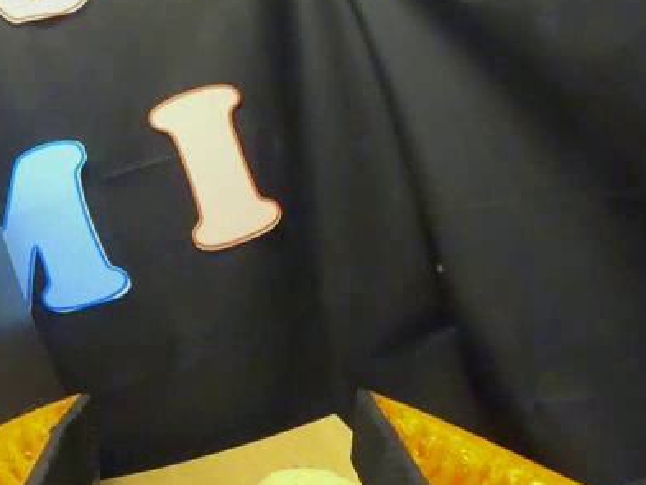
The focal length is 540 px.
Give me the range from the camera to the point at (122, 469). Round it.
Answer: 0.85 m
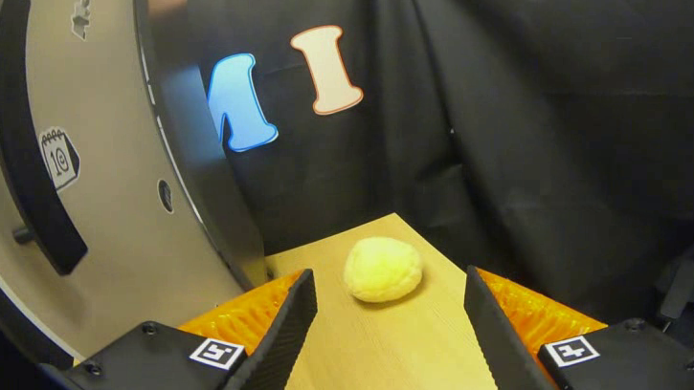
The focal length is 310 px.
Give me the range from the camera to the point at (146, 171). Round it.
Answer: 0.29 m
